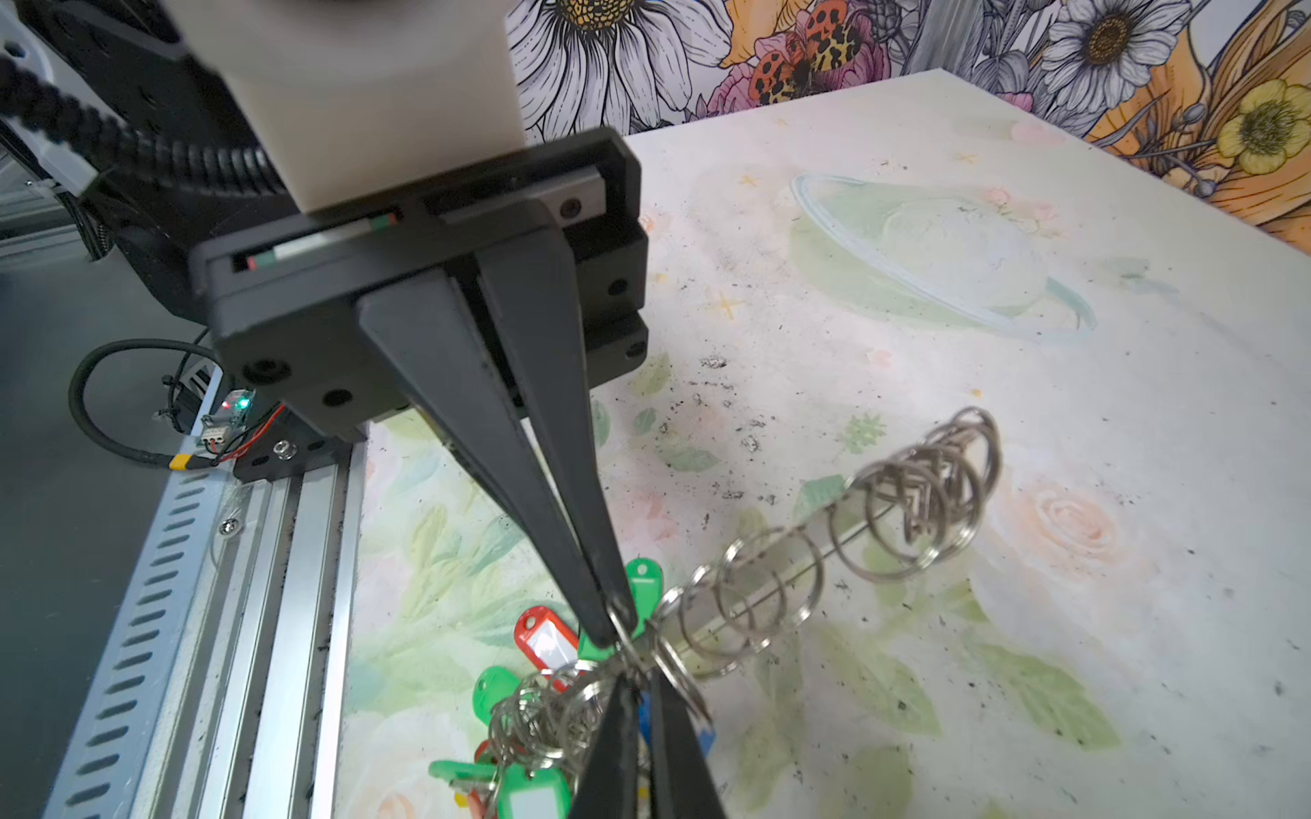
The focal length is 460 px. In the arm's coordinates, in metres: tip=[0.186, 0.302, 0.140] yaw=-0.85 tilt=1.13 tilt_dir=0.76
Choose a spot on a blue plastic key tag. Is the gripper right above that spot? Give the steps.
Blue plastic key tag: at (642, 712)
Where the gripper would land: (662, 758)
Error right in the image ≈ 0.003 m
Error up in the image ≈ -0.005 m (measured parallel to the ground, though from here the point appears above the landing spot)
Image right, in the arm's axes = (cos(yaw), sin(yaw)) = (cos(-0.85), sin(-0.85)) = (0.660, -0.751)
Image up, in the arm's axes = (-sin(yaw), cos(yaw)) = (0.751, 0.660)
Move = error right × image right + error up × image up = 0.003 × (0.660, -0.751) + (-0.005) × (0.751, 0.660) = (-0.002, -0.006) m
Goal = tip + move = (0.186, 0.302) + (-0.002, -0.006) = (0.184, 0.296) m
Length of the move = √((-0.002)² + (-0.006)²) = 0.006 m
Lined up (within 0.02 m)? 0.006 < 0.02, so yes
